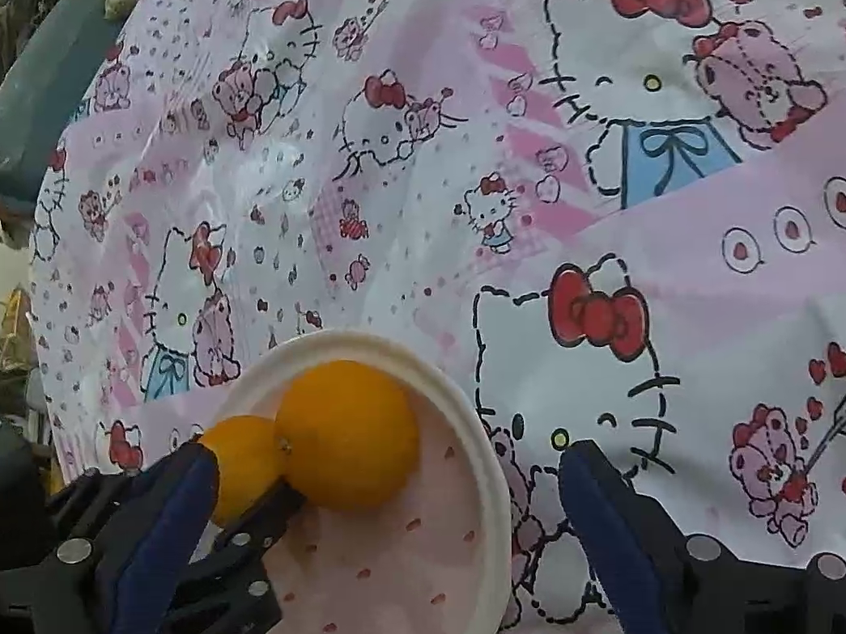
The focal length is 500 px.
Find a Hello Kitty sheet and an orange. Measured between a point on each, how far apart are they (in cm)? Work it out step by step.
Hello Kitty sheet: at (657, 103), depth ≈ 17.1 cm
Orange: at (347, 425), depth ≈ 18.8 cm
Offset in the image plane ≈ 18.1 cm
Depth offset = 18.8 - 17.1 = 1.7 cm
Distance = √(offset in the image plane² + depth offset²) = √(18.1² + 1.7²) = 18.2 cm
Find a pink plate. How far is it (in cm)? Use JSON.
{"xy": [392, 597], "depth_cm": 19.9}
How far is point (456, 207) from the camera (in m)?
0.225
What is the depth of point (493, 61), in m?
0.236
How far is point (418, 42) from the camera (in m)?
0.253
